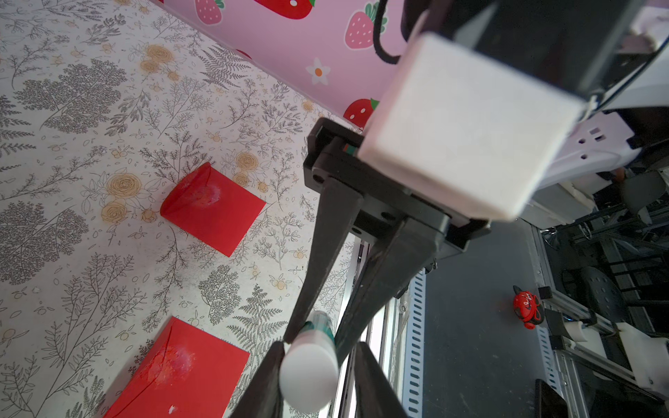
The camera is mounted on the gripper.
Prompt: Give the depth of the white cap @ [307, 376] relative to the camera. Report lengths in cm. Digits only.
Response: 7.8

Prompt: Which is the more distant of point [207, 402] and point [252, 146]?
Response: point [252, 146]

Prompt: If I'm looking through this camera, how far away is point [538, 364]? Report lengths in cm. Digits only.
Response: 49.4

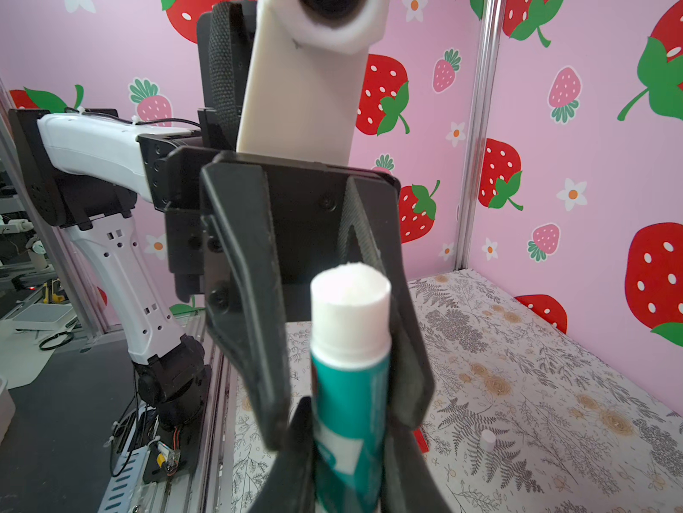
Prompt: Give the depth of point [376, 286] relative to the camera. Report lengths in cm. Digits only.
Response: 6.5

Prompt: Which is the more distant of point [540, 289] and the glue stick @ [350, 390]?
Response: point [540, 289]

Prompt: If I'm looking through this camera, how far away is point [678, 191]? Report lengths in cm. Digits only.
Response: 43.6

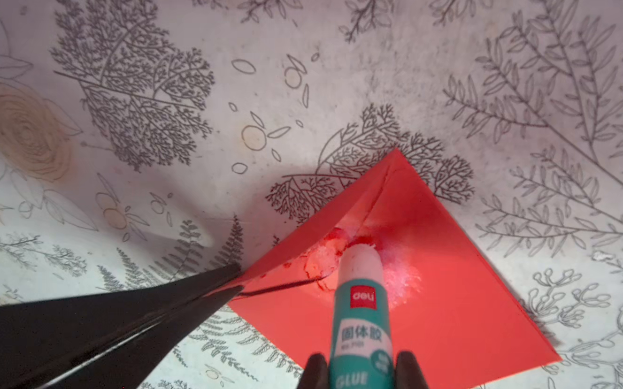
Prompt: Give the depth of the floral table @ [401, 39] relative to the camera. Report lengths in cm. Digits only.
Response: 9.3

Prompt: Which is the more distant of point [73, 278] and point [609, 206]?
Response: point [73, 278]

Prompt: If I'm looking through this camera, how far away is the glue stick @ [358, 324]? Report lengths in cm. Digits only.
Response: 8.8

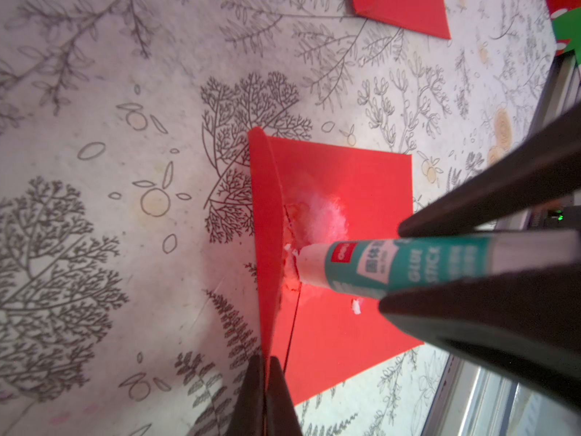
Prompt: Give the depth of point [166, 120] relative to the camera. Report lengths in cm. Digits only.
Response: 8.1

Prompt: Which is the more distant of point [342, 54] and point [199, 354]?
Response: point [342, 54]

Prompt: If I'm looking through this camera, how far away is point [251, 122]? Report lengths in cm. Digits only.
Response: 9.9

